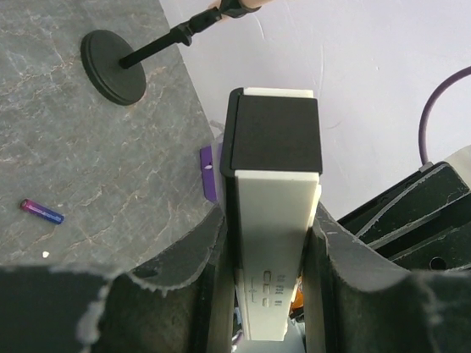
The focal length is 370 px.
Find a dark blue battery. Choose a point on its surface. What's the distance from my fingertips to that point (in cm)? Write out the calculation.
Where the fingertips would meet: pixel (269, 200), depth ≈ 14.9 cm
Dark blue battery: pixel (28, 205), depth ≈ 36.0 cm
Forward = object depth - fingertip depth = 36.0 - 14.9 = 21.1 cm
Right of the fingertips ≈ -24.3 cm
Down from the fingertips ≈ 3.3 cm
Distance = √(forward² + right² + down²) = √(21.1² + (-24.3)² + 3.3²) = 32.4 cm
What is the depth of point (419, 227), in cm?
20.5
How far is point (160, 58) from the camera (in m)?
0.686
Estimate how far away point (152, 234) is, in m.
0.522
